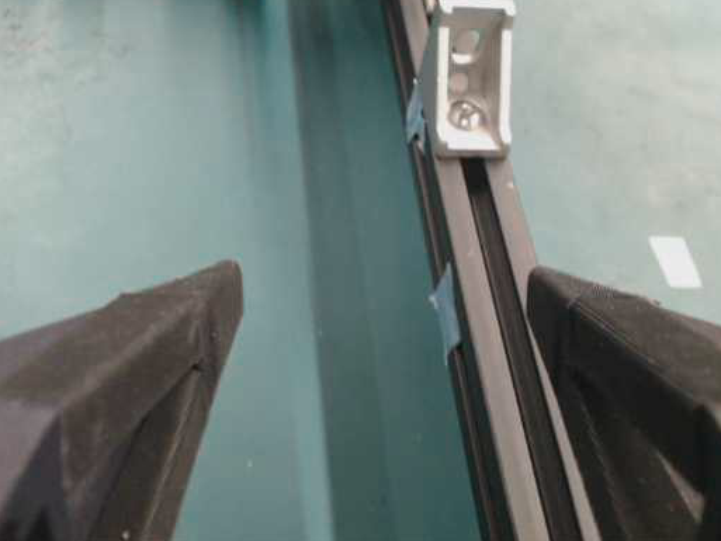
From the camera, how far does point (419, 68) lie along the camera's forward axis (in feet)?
0.785

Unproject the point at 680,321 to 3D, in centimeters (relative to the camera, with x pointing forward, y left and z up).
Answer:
(12.3, -4.4, -0.7)

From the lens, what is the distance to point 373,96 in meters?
0.283

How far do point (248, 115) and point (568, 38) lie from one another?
12.3 cm

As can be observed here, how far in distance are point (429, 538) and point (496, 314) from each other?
0.169 ft

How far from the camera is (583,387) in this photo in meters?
0.139

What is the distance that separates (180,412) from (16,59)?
7.09 inches

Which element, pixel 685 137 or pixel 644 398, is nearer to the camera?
pixel 644 398

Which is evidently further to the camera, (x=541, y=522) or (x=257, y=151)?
(x=257, y=151)

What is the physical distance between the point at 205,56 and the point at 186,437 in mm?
178

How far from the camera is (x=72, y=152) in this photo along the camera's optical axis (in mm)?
251

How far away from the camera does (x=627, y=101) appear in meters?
0.300

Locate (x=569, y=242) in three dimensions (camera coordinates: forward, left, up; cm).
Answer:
(25.7, -6.0, 0.8)

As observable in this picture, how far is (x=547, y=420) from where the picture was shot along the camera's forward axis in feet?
0.597

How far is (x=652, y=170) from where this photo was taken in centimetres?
28.1

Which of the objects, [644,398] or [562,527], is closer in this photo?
[644,398]

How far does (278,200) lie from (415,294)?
4.8 centimetres

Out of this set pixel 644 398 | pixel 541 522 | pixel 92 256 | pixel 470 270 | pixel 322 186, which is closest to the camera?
pixel 644 398

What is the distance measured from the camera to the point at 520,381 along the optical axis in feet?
0.607

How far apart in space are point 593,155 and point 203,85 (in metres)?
0.124

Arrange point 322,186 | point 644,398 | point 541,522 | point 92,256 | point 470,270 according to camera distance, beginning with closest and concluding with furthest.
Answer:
point 644,398, point 541,522, point 470,270, point 92,256, point 322,186

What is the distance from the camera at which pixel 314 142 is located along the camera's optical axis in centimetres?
26.7

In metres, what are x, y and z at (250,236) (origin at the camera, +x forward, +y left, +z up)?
(0.242, 0.030, 0.009)
